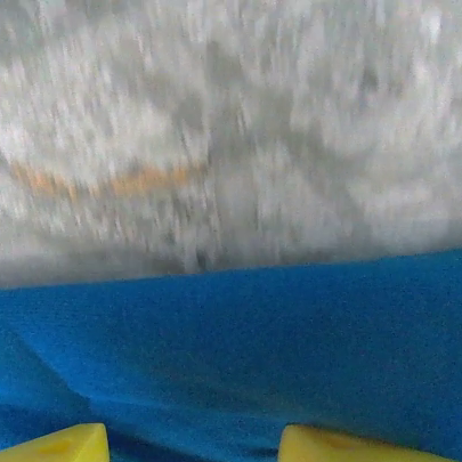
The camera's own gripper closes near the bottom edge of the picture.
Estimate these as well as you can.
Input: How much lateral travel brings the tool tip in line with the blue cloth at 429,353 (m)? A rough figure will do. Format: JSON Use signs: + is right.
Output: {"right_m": 0.04}
